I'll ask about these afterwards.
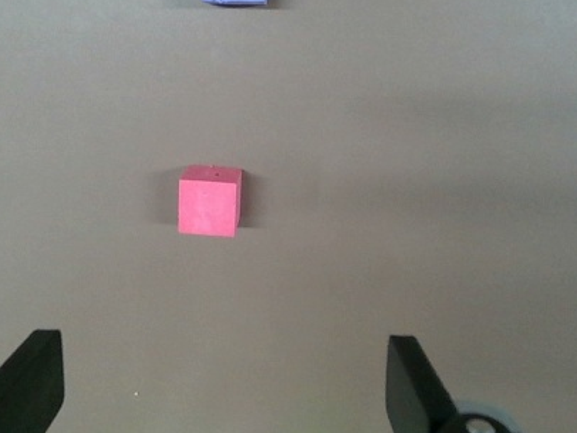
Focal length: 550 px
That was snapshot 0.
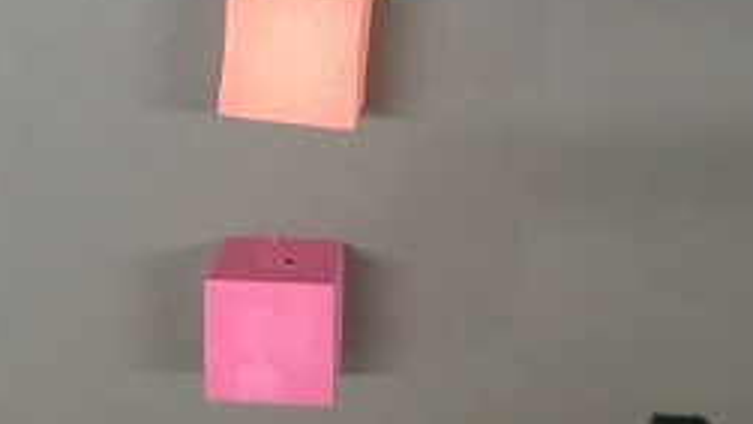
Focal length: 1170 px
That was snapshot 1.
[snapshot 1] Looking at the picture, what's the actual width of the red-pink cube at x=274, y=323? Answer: Roughly 2.5 inches.
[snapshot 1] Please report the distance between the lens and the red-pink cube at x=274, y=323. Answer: Its depth is about 20.9 inches.
